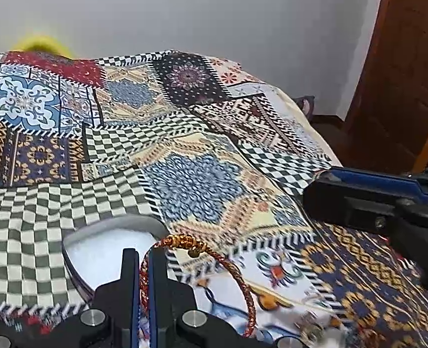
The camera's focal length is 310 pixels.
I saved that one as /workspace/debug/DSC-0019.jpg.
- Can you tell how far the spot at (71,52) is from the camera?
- 119.2 centimeters
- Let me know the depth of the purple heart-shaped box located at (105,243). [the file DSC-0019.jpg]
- 26.4 centimeters
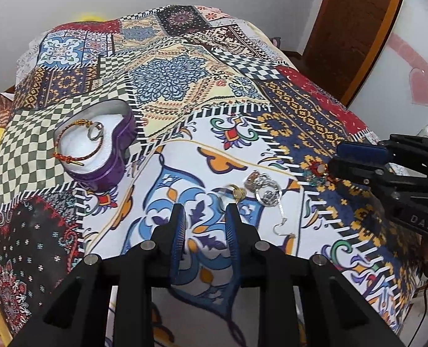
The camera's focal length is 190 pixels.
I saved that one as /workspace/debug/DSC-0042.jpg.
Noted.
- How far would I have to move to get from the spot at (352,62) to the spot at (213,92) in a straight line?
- 173.6 centimeters
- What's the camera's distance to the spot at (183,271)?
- 10.5 centimeters
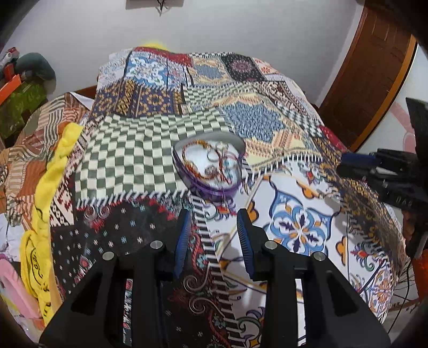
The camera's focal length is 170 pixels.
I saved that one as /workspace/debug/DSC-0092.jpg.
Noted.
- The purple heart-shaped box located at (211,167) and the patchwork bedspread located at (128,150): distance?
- 12.6 centimeters
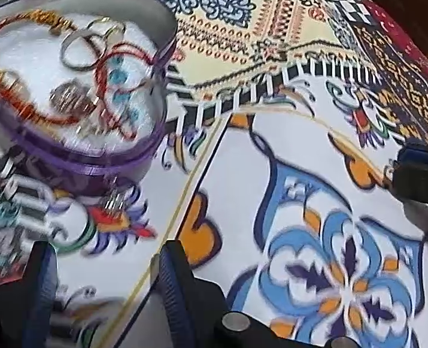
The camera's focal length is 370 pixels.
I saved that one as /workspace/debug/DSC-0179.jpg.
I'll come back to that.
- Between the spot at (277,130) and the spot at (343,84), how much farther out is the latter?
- 4.0 centimeters
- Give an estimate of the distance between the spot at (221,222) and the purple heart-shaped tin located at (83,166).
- 5.4 centimeters
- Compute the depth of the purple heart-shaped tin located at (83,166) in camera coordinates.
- 12.4 centimeters
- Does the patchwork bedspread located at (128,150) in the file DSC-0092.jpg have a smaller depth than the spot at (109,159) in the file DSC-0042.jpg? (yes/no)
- No
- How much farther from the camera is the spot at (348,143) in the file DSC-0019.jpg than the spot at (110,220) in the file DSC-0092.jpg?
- 193.7 centimeters
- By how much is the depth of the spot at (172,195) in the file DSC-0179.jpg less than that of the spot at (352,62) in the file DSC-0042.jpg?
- 96.3 centimeters
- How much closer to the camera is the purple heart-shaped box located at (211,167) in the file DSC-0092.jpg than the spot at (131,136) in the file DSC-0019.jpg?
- 30.4 centimeters
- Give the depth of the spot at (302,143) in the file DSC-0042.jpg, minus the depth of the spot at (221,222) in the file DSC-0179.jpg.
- 4.8 centimeters
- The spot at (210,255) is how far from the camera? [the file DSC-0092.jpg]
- 15.6 centimeters
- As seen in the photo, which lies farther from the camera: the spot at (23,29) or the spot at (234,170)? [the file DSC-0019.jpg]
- The spot at (23,29)
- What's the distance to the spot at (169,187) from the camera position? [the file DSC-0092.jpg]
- 21.6 centimeters
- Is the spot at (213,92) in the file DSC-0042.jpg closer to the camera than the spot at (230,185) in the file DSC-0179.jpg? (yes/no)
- No
